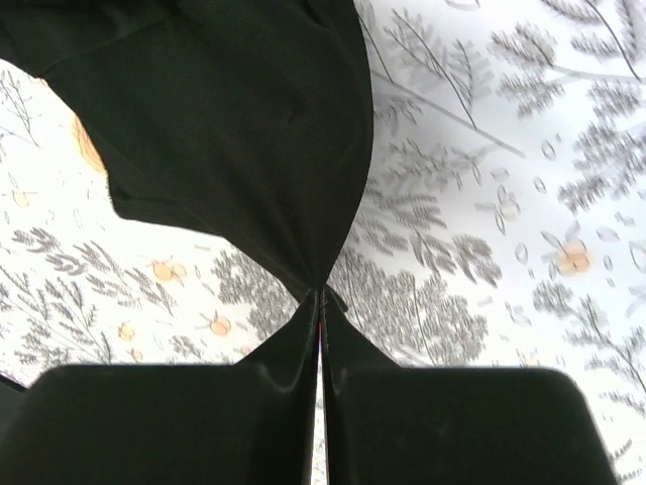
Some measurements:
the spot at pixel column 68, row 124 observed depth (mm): 197
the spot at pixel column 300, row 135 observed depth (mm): 172
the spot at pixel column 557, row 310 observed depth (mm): 199
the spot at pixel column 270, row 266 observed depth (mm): 206
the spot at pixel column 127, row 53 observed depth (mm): 174
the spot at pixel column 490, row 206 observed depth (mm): 181
